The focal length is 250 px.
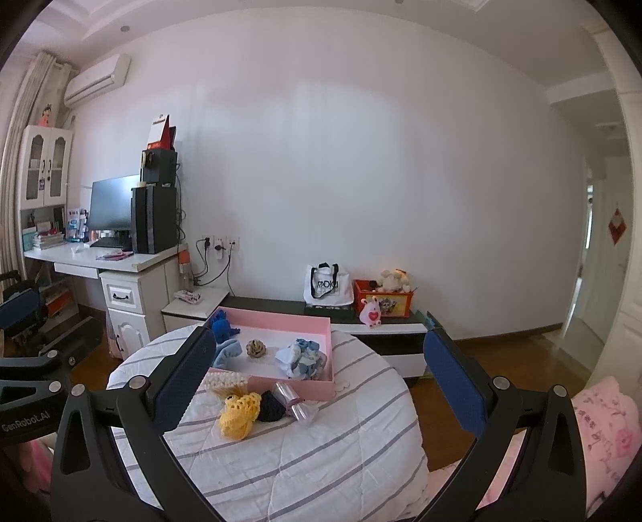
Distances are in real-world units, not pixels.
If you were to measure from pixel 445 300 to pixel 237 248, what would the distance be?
4.993 feet

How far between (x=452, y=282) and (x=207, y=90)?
221.0 cm

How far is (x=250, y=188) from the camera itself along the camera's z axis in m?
1.44

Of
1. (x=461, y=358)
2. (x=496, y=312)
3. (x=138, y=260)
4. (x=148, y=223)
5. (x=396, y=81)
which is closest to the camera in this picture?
(x=461, y=358)

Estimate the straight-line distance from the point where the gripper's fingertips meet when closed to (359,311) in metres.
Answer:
1.31

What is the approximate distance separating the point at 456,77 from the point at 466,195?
94.6 cm

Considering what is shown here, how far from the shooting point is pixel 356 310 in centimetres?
143.0

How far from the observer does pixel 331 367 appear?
1.366 feet

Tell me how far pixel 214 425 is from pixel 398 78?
191.8 centimetres

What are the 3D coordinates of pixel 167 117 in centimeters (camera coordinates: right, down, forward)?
(-89.7, -84.6, 109.2)

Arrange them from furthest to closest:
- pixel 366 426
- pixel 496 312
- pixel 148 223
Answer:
pixel 496 312 > pixel 148 223 > pixel 366 426

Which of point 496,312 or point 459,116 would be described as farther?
point 496,312

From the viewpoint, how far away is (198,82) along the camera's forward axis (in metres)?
1.25

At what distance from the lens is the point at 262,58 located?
1.24 metres

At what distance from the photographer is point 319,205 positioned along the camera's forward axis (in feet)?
4.83

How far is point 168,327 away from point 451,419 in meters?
1.73

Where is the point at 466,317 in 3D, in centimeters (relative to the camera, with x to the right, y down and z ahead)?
(119.8, 47.1, 169.7)

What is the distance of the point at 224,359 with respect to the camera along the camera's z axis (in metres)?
0.39

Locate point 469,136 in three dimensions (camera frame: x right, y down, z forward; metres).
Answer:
(1.099, -0.883, 1.377)

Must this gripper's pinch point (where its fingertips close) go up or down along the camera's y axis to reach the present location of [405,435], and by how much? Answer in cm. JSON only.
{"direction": "down", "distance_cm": 23.8}

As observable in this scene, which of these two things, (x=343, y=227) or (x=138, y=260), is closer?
(x=138, y=260)

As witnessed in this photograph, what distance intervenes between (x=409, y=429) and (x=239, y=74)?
190.9 centimetres

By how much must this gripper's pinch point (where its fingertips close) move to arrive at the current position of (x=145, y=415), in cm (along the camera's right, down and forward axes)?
(-5.0, 0.8, -8.3)

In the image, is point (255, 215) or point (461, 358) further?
point (255, 215)

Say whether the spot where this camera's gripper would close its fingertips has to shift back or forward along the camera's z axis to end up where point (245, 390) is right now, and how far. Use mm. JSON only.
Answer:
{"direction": "forward", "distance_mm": 206}

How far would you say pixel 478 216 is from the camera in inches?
59.33

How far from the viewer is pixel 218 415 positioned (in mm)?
309
